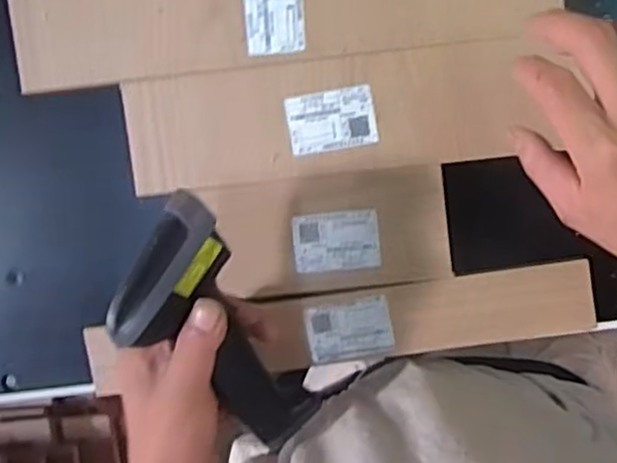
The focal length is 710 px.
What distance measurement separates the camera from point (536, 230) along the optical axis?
18.61 inches

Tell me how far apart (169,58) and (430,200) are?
0.207 meters

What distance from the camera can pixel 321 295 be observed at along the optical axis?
50.8 centimetres

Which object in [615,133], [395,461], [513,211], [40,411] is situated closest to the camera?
[615,133]

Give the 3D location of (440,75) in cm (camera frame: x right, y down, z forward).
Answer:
(9.2, -10.8, 47.9)

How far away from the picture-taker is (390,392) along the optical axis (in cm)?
48.1

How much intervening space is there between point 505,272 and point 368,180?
115 millimetres

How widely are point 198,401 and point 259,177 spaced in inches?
6.39

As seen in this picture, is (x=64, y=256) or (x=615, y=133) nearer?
(x=615, y=133)

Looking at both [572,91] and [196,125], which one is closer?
[572,91]

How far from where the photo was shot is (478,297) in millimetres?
486

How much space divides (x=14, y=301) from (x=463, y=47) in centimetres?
39.1

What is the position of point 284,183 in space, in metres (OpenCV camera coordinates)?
(-0.015, -0.034, 0.504)

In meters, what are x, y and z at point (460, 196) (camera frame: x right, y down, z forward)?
(0.107, -0.025, 0.485)

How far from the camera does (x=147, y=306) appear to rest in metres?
0.401

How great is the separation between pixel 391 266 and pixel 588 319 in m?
0.144

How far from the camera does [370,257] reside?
0.496 m

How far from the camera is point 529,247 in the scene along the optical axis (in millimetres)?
476

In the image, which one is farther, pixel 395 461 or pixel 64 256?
pixel 64 256

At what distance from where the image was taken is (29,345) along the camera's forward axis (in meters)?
0.582

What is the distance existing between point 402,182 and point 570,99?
15.7cm

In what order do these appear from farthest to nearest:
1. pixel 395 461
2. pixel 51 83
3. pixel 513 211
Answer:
1. pixel 51 83
2. pixel 513 211
3. pixel 395 461

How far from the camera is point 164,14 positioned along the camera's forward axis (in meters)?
0.510
